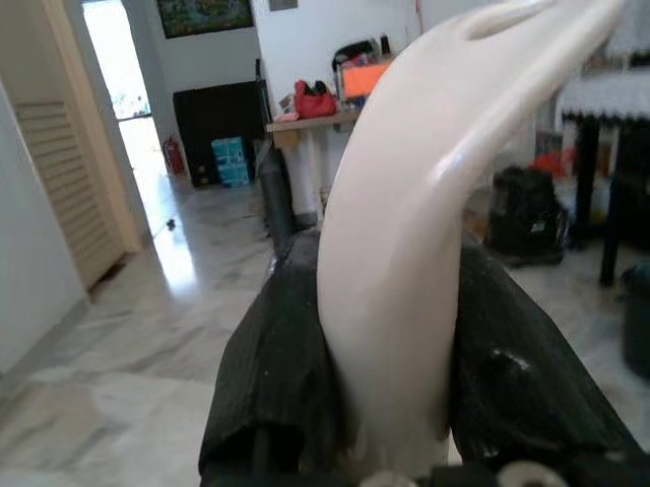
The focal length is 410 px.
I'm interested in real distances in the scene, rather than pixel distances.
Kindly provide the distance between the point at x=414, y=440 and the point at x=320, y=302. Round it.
3 centimeters.
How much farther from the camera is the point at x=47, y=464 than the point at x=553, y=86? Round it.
88 centimeters.
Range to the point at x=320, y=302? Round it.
6 centimeters.
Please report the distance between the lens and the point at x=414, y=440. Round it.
7 centimeters.
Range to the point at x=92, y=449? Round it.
97 centimeters.
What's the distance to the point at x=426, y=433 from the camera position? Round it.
7 centimeters.
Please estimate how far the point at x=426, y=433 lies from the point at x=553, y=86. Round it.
7 centimeters.
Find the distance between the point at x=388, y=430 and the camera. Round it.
7 centimeters.
